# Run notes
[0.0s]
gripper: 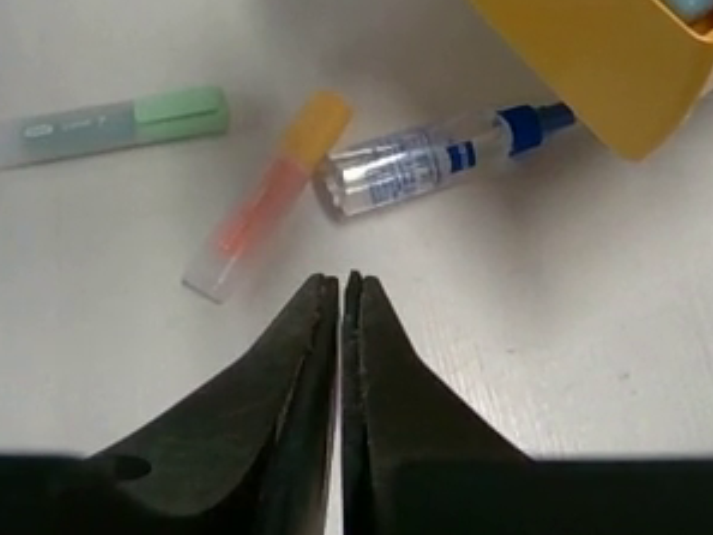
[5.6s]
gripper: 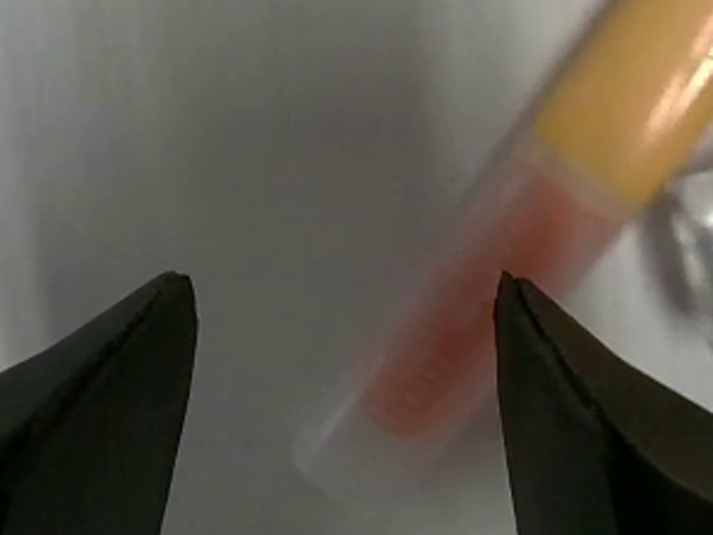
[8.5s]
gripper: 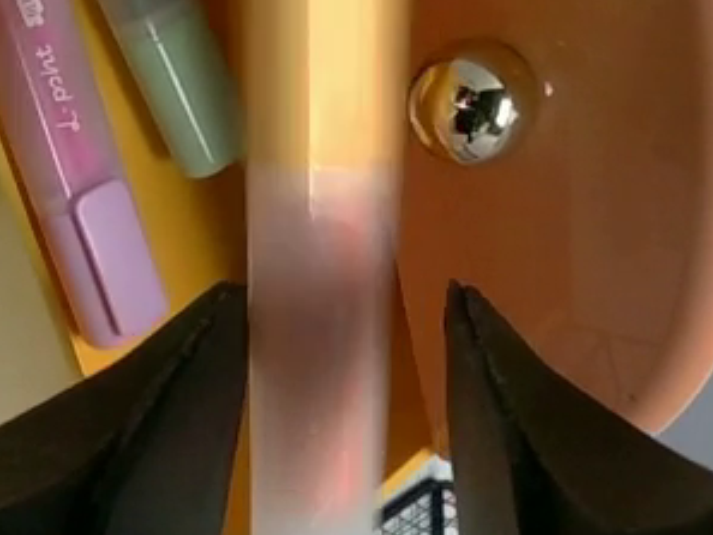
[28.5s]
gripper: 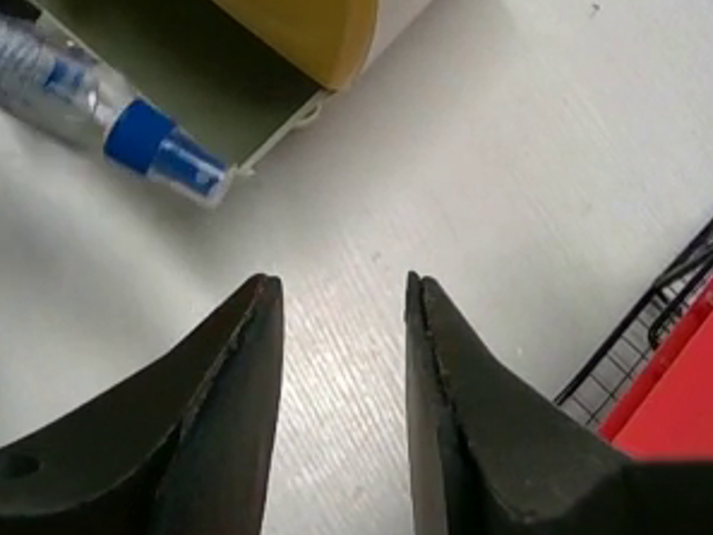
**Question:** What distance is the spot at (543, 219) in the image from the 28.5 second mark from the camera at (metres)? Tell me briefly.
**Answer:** Looks like 0.487 m.

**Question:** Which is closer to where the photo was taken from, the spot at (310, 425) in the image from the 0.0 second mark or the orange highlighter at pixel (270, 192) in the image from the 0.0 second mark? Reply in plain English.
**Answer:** The spot at (310, 425) in the image from the 0.0 second mark, by the look of it.

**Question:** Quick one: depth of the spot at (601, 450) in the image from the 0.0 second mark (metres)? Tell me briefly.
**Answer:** 0.419 m from the camera.

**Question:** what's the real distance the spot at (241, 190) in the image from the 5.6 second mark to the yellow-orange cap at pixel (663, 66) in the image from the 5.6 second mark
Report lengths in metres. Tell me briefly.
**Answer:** I'd say 0.079 m.

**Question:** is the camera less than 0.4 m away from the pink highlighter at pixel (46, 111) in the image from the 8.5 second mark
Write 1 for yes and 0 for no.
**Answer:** 1

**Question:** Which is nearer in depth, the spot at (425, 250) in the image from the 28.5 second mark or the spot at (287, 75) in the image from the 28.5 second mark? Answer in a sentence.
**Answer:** Pretty sure it's the spot at (287, 75) in the image from the 28.5 second mark.

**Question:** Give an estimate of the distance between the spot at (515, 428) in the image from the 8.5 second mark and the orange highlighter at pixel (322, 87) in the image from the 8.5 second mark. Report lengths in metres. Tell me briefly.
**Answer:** Just about 0.063 m.

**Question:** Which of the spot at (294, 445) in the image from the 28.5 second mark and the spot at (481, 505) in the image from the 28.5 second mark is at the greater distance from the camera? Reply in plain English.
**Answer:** The spot at (294, 445) in the image from the 28.5 second mark, I'd say.

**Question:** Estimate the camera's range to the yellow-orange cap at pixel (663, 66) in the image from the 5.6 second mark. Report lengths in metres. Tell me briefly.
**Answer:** 0.144 m from the camera.

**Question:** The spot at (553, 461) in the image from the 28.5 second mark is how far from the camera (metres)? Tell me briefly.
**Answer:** About 0.080 m.

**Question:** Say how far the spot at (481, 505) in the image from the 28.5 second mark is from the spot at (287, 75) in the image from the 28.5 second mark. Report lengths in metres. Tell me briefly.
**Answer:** Around 0.344 m.

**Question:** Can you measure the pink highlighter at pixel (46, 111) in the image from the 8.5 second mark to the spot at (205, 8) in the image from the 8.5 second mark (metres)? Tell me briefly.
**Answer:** approx 0.051 m

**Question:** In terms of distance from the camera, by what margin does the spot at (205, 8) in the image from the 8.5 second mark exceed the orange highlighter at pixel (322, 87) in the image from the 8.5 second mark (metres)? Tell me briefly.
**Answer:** About 0.102 m.

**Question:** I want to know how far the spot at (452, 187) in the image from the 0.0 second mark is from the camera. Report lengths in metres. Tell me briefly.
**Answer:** Looks like 0.466 m.

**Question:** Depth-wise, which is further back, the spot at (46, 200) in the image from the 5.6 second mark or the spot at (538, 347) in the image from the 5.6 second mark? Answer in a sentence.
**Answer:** The spot at (46, 200) in the image from the 5.6 second mark is the more distant one.

